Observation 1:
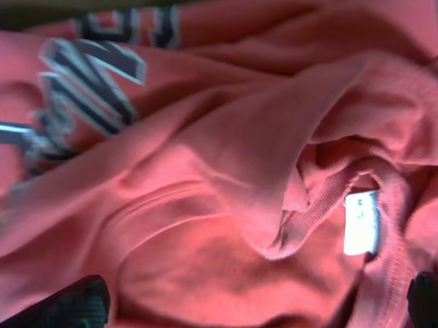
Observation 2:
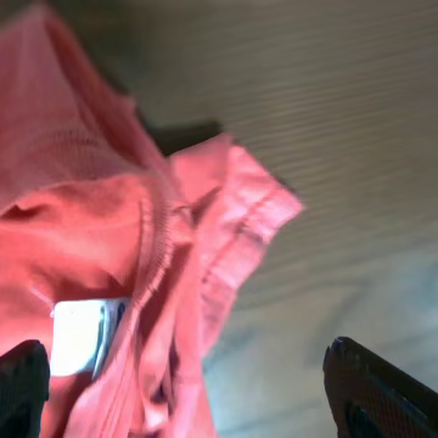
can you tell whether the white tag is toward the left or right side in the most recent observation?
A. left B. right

A.

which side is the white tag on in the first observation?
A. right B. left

A.

